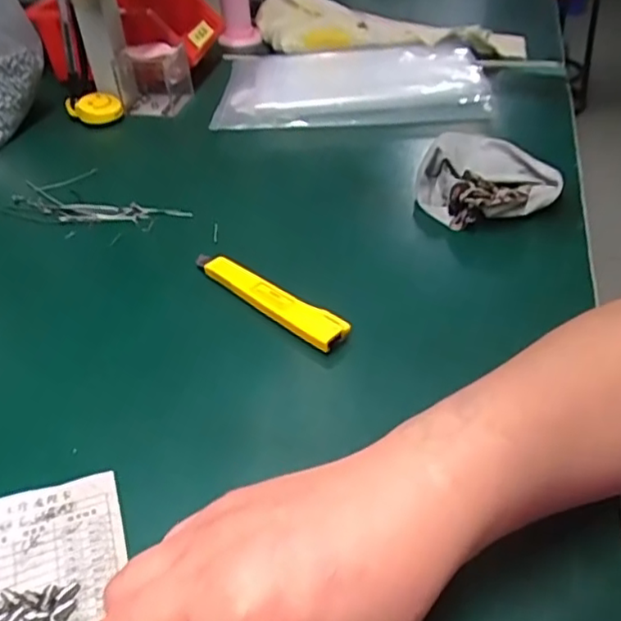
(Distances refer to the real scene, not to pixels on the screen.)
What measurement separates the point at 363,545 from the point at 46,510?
0.165m

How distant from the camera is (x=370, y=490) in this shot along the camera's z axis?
0.686ft

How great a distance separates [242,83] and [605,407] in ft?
1.809

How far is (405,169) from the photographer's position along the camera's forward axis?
51.6cm

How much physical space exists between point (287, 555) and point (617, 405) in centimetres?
14.1

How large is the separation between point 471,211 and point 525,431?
0.771ft

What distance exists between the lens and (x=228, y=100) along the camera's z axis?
642 millimetres

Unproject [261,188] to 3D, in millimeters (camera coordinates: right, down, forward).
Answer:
(-47, -116, 594)

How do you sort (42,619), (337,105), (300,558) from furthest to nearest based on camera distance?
(337,105), (42,619), (300,558)

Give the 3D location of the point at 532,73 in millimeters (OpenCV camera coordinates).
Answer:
(239, -255, 666)

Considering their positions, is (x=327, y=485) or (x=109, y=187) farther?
(x=109, y=187)

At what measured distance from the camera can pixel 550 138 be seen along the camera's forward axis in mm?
591

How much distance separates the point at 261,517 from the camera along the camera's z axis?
0.667ft

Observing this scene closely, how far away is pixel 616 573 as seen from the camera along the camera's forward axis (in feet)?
0.813

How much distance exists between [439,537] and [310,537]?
42 mm

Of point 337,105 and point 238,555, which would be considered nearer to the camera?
point 238,555

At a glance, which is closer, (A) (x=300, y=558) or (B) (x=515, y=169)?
(A) (x=300, y=558)

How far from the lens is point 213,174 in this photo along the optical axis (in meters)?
0.605

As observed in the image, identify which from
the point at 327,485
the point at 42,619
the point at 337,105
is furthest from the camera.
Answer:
the point at 337,105

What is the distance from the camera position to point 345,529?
197mm

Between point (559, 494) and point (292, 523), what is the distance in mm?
109

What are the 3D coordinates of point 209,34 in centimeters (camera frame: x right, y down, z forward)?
(-11.8, -32.1, 72.2)

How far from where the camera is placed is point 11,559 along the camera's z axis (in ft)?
0.877
